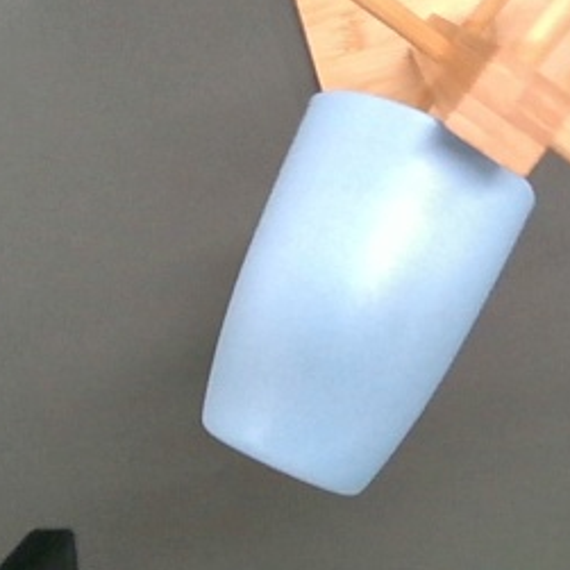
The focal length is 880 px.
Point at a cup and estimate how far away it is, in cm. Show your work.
Pixel: (387, 232)
Edge pixels: (274, 467), (436, 122)
Size in the image = √((436 - 274)² + (467 - 122)²) = 381 px
Real size ≈ 10.8 cm
Depth = focal length × real size / size in the image = 880 × 10.8 / 381 = 24.9 cm
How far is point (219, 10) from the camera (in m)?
0.541
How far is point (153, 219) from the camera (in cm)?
57.8
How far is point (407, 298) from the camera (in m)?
0.247
